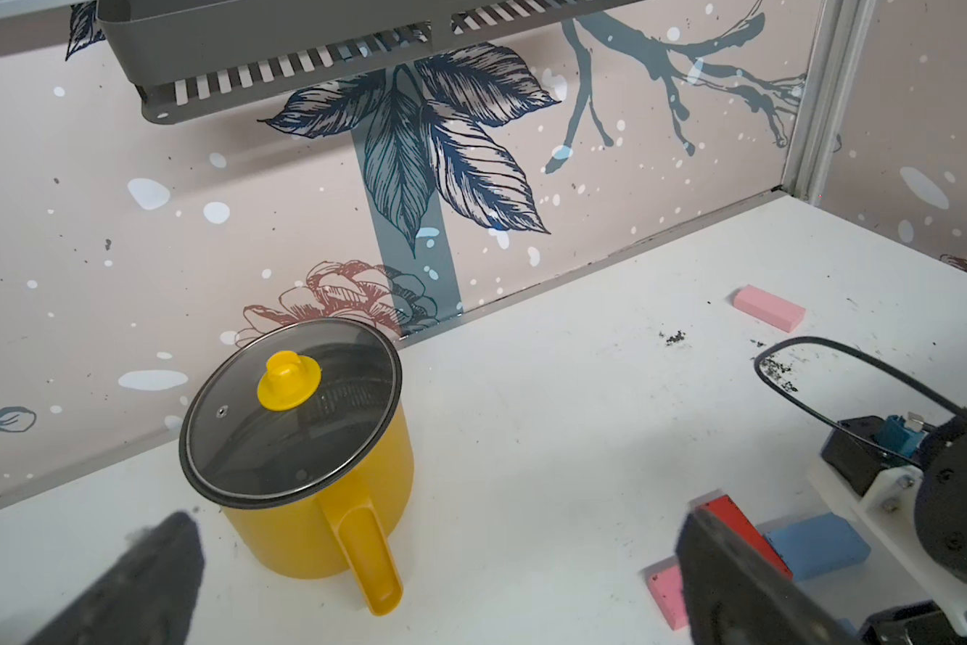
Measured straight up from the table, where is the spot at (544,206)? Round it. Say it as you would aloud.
eight centimetres

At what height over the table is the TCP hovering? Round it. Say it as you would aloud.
thirty-one centimetres

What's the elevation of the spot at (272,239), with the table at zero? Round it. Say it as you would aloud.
fifteen centimetres

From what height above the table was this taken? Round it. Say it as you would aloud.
forty centimetres

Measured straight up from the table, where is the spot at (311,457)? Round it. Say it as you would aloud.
thirteen centimetres

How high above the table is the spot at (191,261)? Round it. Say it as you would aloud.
sixteen centimetres

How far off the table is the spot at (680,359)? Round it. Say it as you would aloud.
zero centimetres

